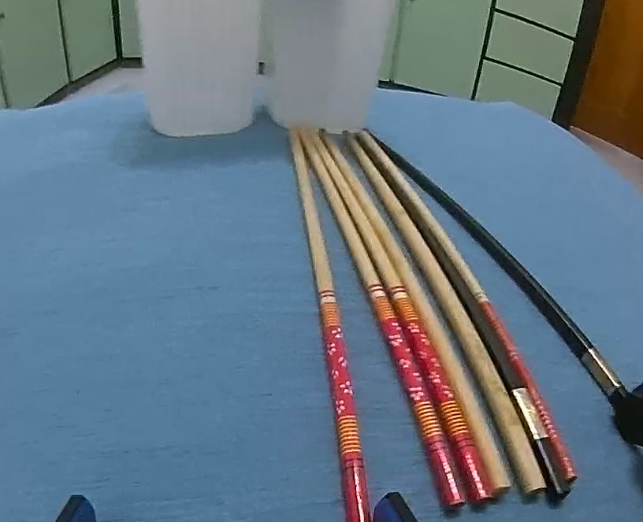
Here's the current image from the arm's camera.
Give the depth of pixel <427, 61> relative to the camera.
Depth: 194.6 cm.
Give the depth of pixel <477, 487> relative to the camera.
Depth: 12.3 cm.
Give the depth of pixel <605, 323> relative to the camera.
Depth: 20.3 cm.
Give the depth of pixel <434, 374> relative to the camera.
Depth: 15.4 cm.
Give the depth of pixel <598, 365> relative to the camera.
Depth: 17.4 cm.
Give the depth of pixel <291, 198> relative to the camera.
Depth: 23.5 cm.
